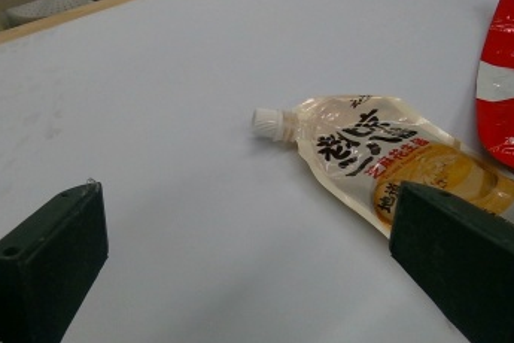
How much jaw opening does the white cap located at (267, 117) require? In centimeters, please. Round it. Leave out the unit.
2
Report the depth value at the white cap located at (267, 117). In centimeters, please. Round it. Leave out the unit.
20
